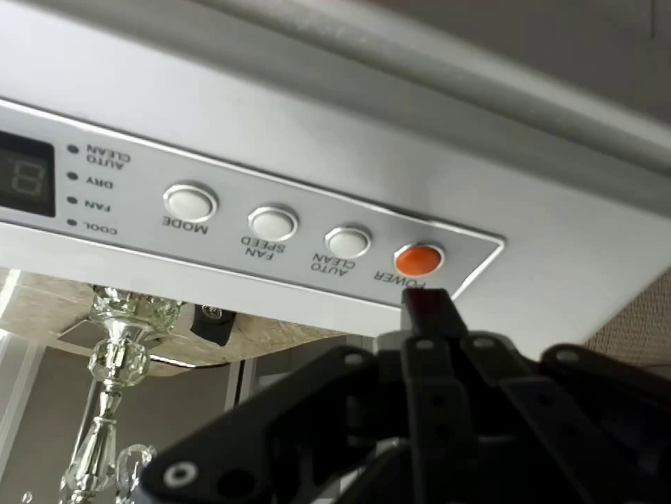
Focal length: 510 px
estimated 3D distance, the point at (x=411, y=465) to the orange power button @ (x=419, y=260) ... 9.9 centimetres.
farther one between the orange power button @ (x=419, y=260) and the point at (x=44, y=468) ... The point at (x=44, y=468).
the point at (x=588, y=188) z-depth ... 15.8 centimetres.
